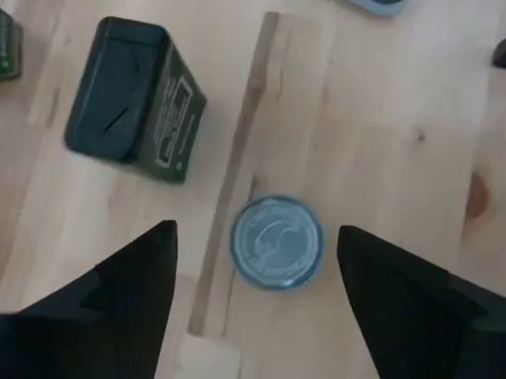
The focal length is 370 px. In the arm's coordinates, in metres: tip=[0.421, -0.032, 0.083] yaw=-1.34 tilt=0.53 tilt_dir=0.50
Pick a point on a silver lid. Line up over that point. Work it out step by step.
Silver lid: at (275, 242)
Spot straight below the gripper: (272, 235)
Offset right in the picture ≈ 0.002 m
Offset up in the picture ≈ -0.004 m
Picture right, in the arm's axes = (cos(yaw), sin(yaw)) = (cos(-1.34), sin(-1.34)) = (0.229, -0.973)
Picture up, in the arm's axes = (-sin(yaw), cos(yaw)) = (0.973, 0.229)
Move = offset right × picture right + offset up × picture up = 0.002 × (0.229, -0.973) + (-0.004) × (0.973, 0.229) = (-0.003, -0.003) m
Target = tip + move = (0.421, -0.032) + (-0.003, -0.003) = (0.418, -0.035) m
Distance to move = √((-0.003)² + (-0.003)²) = 0.004 m
Lined up to begin with (within 0.02 m)? 0.004 < 0.02, so yes
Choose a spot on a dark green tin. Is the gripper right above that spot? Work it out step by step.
Dark green tin: at (136, 98)
Spot straight below the gripper: (272, 235)
Offset right in the picture ≈ -0.047 m
Offset up in the picture ≈ 0.051 m
Picture right, in the arm's axes = (cos(yaw), sin(yaw)) = (cos(-1.34), sin(-1.34)) = (0.229, -0.973)
Picture up, in the arm's axes = (-sin(yaw), cos(yaw)) = (0.973, 0.229)
Move = offset right × picture right + offset up × picture up = -0.047 × (0.229, -0.973) + 0.051 × (0.973, 0.229) = (0.039, 0.057) m
Target = tip + move = (0.421, -0.032) + (0.039, 0.057) = (0.460, 0.025) m
Distance to move = √(0.039² + 0.057²) = 0.069 m
Lined up (within 0.02 m)? 0.069 ≥ 0.02, so no
